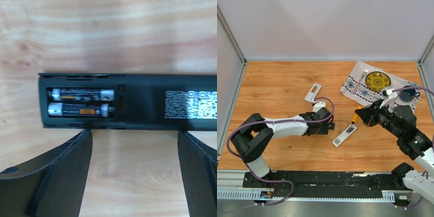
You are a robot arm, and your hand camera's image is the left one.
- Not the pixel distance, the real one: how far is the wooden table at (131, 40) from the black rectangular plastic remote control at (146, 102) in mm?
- 44 mm
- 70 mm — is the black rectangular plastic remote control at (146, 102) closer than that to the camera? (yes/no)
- No
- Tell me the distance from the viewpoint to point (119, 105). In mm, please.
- 134 mm
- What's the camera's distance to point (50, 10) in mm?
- 137 mm
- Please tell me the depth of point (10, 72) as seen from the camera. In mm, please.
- 153 mm
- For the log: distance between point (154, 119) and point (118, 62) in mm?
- 47 mm
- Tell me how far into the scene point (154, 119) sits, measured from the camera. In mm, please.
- 131 mm
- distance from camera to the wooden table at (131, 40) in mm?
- 133 mm
